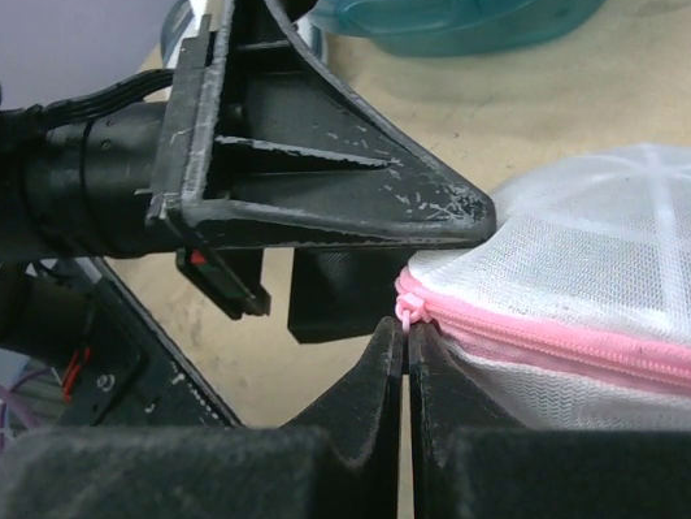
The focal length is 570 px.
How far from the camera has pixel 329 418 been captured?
0.082 meters

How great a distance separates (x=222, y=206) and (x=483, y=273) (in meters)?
0.068

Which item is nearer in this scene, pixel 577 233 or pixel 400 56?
pixel 577 233

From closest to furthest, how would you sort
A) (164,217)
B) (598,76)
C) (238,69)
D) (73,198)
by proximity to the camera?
1. (164,217)
2. (238,69)
3. (73,198)
4. (598,76)

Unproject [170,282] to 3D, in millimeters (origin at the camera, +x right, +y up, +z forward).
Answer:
(-145, -20, 495)

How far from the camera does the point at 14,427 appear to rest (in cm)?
52.1

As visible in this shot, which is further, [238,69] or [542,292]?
[238,69]

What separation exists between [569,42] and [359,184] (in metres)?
0.276

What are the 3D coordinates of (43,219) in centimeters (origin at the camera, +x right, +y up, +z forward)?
(-10.4, 1.4, 20.8)

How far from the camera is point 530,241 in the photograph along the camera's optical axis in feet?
0.460

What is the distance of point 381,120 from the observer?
16.5 cm

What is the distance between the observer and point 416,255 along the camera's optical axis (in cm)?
16.0

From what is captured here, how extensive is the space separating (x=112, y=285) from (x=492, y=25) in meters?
0.390

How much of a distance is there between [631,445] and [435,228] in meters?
0.121

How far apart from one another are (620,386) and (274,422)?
0.961 ft

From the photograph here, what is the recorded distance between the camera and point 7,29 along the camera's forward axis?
2.129 feet

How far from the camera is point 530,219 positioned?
0.149m

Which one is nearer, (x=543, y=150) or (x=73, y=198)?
(x=73, y=198)

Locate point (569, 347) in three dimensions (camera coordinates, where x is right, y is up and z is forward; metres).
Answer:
(0.046, -0.018, 0.112)

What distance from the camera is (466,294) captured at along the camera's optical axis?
0.132 metres

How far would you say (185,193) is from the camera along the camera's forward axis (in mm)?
150

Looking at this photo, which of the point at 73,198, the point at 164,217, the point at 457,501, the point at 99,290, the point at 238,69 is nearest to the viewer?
the point at 457,501

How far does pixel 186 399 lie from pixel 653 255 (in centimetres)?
36.6
